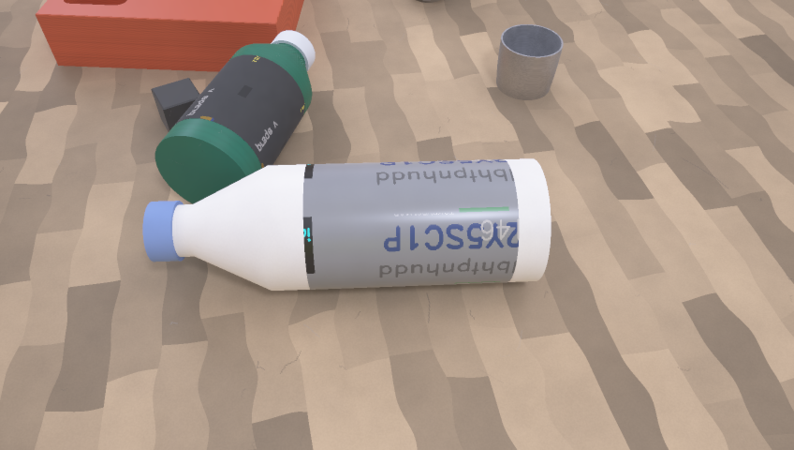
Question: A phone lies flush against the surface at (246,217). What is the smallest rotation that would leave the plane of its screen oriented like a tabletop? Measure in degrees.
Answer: 39 degrees

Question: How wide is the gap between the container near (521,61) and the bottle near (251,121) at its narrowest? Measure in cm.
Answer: 13 centimeters

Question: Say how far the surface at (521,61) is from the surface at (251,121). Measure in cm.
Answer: 19 centimeters

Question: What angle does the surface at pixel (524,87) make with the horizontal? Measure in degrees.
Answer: 86 degrees

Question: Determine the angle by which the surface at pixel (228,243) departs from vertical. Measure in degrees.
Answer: 28 degrees

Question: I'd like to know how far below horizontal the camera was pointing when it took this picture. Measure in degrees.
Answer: 48 degrees

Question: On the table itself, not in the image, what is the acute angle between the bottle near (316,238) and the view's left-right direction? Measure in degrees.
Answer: 3 degrees

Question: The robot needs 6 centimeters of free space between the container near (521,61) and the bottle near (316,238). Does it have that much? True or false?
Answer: True

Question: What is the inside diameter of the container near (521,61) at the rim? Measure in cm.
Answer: 4 centimeters

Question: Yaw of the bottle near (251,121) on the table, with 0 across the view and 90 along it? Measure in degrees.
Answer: 74 degrees

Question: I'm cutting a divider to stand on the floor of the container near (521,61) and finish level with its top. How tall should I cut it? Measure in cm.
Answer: 3 centimeters

